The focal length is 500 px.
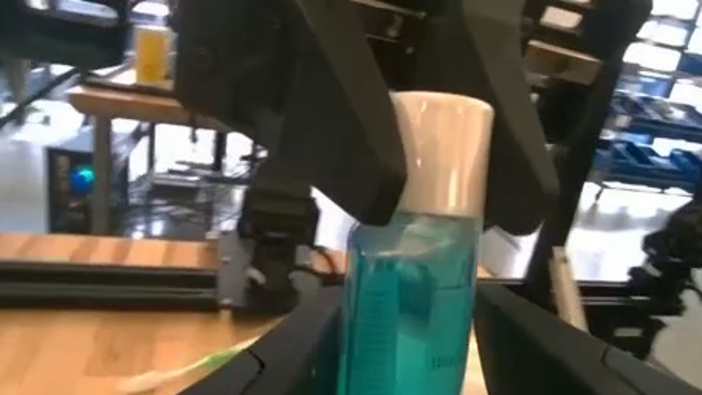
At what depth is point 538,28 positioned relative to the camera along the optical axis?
165 mm

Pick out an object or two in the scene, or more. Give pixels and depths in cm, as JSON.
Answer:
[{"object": "blue bottle", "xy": [403, 305], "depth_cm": 8.3}]

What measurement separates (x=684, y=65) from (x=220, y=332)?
5.462 meters

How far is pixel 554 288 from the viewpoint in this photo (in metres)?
0.649

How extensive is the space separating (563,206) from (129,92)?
151.4 centimetres

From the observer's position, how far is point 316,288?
594 mm

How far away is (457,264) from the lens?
0.274ft

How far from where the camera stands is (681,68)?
4.665m

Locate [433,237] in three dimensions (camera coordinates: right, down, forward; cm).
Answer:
(1.4, 0.7, 8.3)

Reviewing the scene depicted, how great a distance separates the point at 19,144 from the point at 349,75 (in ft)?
13.378

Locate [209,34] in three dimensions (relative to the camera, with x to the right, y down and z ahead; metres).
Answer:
(-0.033, -0.038, 0.120)

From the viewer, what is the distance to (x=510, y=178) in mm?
87

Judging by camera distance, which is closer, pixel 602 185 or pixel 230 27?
pixel 230 27

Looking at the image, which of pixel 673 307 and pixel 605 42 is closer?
pixel 605 42

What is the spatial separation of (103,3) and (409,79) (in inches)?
3.38

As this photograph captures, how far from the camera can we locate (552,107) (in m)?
0.182

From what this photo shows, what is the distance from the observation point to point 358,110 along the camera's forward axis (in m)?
0.081

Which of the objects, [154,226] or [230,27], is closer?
[230,27]
